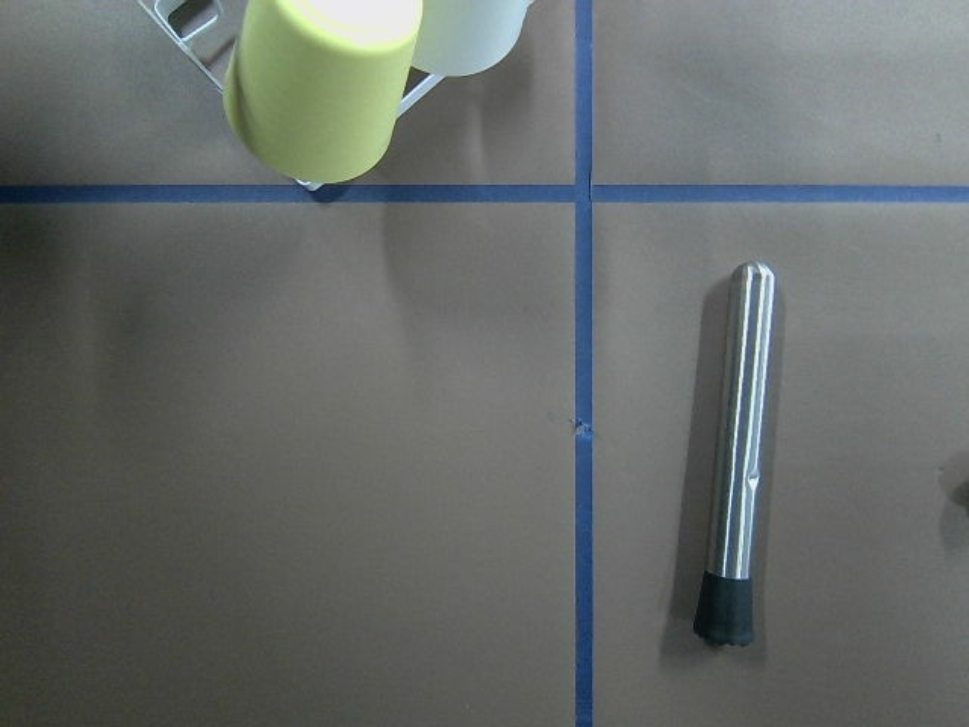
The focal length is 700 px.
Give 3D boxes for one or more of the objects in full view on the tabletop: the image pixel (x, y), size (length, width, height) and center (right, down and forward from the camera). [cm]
1. silver metal muddler: [724, 615], [20.5, 2.9, 2.1], [14.0, 4.8, 38.9] cm

